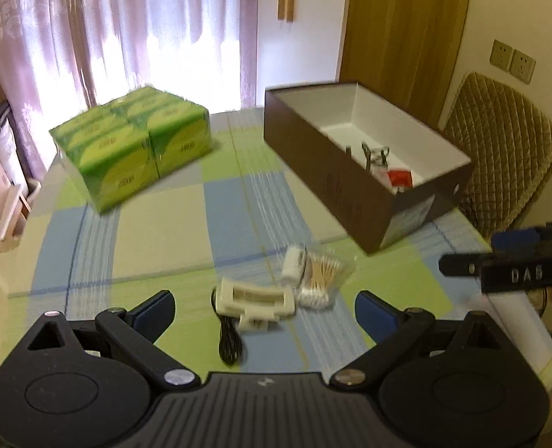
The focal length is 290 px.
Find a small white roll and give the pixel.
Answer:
(294, 263)

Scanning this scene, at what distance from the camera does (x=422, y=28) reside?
654mm

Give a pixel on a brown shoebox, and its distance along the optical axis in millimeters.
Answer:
(334, 177), 405 millimeters

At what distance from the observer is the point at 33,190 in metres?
1.21

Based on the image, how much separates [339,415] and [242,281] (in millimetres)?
317

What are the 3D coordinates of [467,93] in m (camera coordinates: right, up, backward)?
(0.628, 0.421, -0.729)

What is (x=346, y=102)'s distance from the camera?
61.7 cm

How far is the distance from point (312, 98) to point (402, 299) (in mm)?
431

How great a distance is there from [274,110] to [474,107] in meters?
0.70

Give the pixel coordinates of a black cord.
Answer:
(228,341)

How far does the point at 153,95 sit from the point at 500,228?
39.26 inches

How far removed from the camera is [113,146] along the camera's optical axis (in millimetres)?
391

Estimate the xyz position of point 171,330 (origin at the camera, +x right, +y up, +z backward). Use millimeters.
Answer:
(-119, -122, -303)

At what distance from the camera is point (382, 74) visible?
74.3 centimetres

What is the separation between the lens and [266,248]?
0.40 meters

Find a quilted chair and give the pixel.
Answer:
[506,161]

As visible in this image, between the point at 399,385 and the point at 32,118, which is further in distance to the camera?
the point at 32,118

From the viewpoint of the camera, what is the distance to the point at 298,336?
310mm

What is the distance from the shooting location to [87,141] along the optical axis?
0.40 metres

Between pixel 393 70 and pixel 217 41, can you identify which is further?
pixel 217 41

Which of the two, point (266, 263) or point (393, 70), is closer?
point (266, 263)
